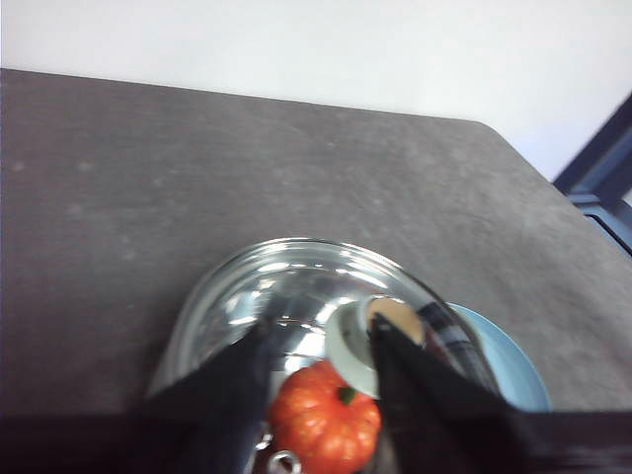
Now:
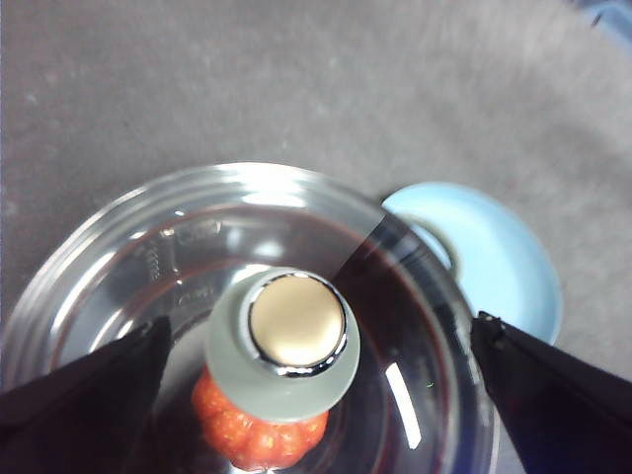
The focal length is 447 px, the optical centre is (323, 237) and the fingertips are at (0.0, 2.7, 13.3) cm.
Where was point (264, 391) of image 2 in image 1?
[363, 365]
